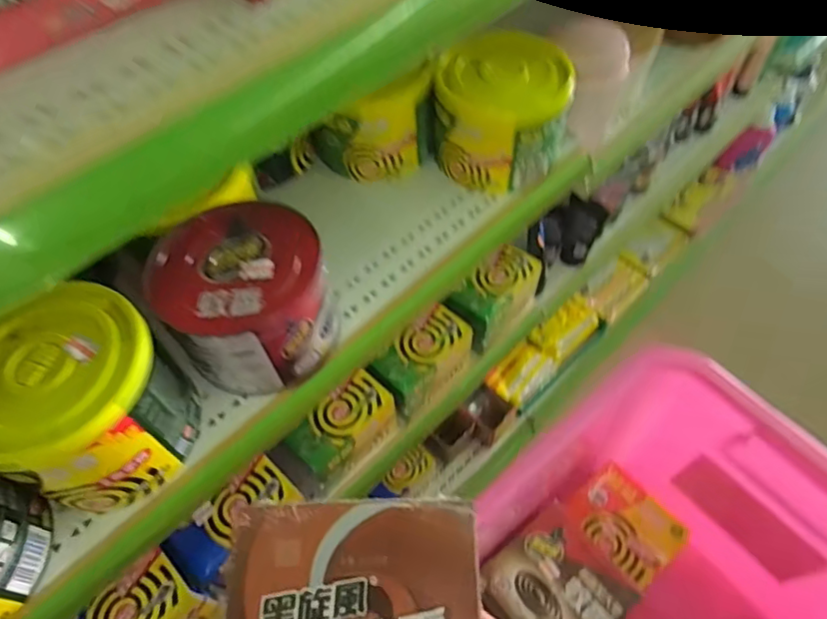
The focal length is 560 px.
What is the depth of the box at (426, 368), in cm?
78.4
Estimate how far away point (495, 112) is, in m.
0.519
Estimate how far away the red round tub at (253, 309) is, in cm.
47.3
